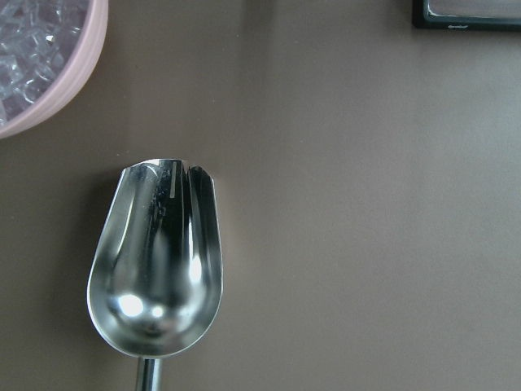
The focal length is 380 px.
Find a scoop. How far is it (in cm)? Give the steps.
Position in the image: (155, 289)
Edge pixels: (137, 357), (186, 164)
Apparent size = √((186 - 137)² + (357 - 164)²) = 199 px
True size ≈ 15.0 cm
Distance = focal length · true size / apparent size = 380 · 15.0 / 199 = 28.6 cm
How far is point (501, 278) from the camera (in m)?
0.342
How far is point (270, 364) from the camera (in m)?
0.332
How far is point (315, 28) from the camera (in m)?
0.315
